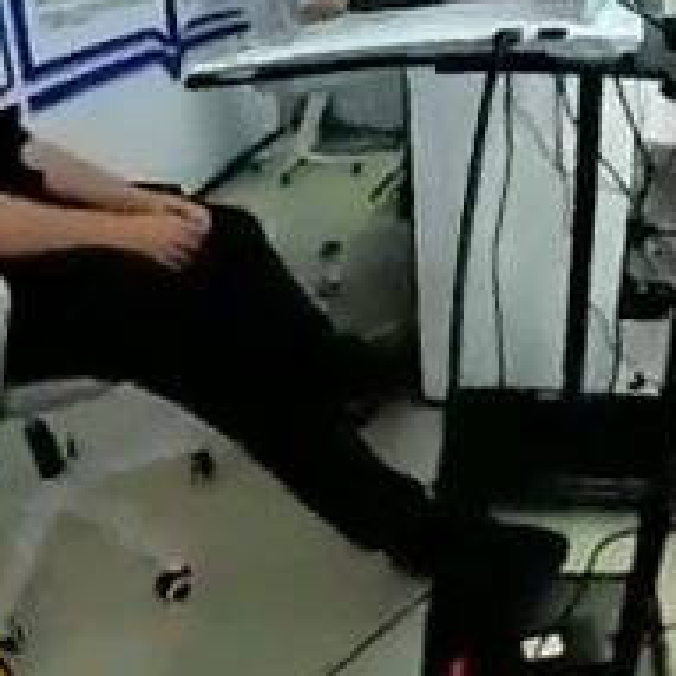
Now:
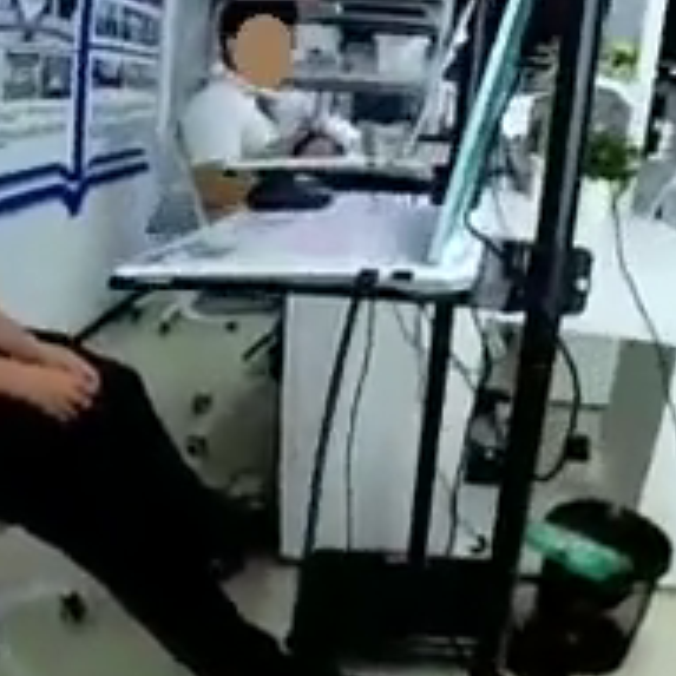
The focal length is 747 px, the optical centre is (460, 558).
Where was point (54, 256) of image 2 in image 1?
[158, 118]
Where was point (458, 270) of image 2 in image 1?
[619, 31]
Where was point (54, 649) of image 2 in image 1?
[181, 509]
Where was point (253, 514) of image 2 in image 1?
[390, 356]
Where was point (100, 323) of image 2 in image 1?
[217, 181]
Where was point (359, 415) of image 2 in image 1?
[501, 246]
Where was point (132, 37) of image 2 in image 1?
out of view
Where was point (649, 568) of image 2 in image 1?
out of view
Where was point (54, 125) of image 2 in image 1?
out of view
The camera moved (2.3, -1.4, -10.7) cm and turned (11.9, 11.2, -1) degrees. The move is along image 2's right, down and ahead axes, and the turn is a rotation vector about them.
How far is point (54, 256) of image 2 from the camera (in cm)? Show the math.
In image 1: (158, 118)
Lens distortion: too large to triangulate
Estimated depth ≈ 252.7 cm
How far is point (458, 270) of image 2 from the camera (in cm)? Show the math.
In image 1: (619, 31)
Lens distortion: too large to triangulate
Estimated depth ≈ 50.4 cm
